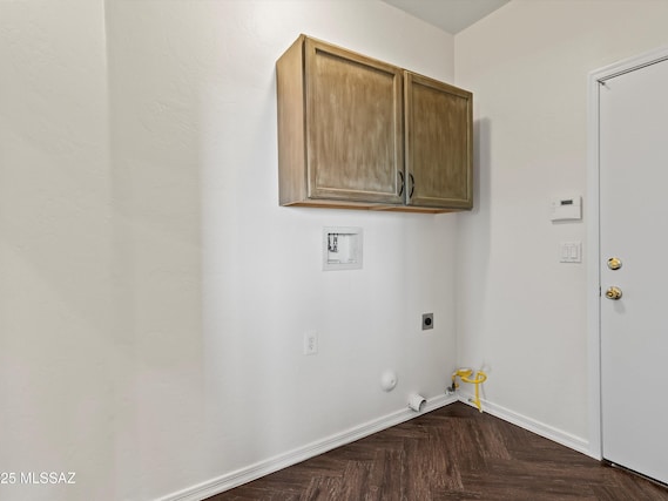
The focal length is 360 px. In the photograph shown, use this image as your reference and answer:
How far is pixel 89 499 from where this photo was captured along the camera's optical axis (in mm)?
1521

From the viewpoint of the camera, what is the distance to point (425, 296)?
8.42 ft

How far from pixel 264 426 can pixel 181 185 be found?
1.30 m

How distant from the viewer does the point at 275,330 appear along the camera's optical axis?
196cm

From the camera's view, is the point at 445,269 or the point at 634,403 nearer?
the point at 634,403

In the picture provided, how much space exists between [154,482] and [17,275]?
3.47 ft

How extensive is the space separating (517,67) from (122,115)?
2.33 metres

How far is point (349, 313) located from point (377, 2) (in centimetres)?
203

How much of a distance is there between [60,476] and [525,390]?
249cm

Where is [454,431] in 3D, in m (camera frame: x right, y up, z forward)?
(0.78, -1.17, 2.28)

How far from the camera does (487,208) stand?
252cm

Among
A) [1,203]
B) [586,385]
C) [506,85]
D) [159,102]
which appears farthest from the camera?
[506,85]

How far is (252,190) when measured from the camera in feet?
6.23

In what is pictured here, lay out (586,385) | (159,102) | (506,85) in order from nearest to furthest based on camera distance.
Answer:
(159,102) < (586,385) < (506,85)

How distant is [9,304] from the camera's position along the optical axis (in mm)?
1391

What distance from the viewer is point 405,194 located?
203 cm

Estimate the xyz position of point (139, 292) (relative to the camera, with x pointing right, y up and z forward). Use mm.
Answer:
(-855, -186, 1618)

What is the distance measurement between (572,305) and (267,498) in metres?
1.96

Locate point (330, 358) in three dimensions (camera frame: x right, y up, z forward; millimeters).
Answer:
(-18, -645, 2145)

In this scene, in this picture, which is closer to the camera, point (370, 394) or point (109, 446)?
point (109, 446)

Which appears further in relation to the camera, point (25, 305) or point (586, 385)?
point (586, 385)

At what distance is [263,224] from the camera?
1930 mm

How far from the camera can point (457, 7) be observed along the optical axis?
2.41 metres
